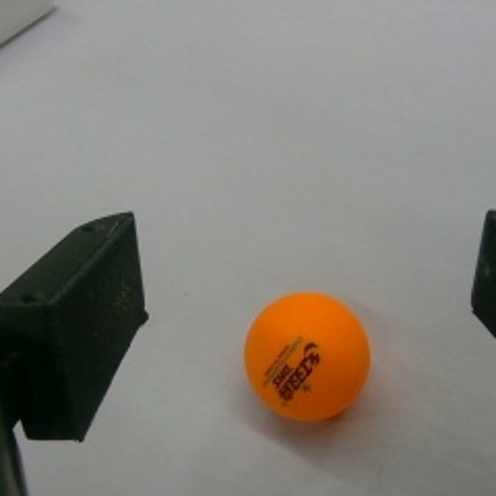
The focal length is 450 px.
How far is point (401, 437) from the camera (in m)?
0.140
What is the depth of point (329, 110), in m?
0.253
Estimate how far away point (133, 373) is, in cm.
17.2
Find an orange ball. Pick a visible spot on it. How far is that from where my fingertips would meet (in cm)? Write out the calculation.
Where the fingertips would meet: pixel (311, 273), depth ≈ 11.2 cm
Orange ball: pixel (304, 350), depth ≈ 13.0 cm
Forward = object depth - fingertip depth = 13.0 - 11.2 = 1.8 cm
Right of the fingertips ≈ -0.1 cm
Down from the fingertips ≈ 2.3 cm
Straight-line distance = sqrt(forward^2 + right^2 + down^2) = sqrt(1.8^2 + (-0.1)^2 + 2.3^2) = 2.9 cm
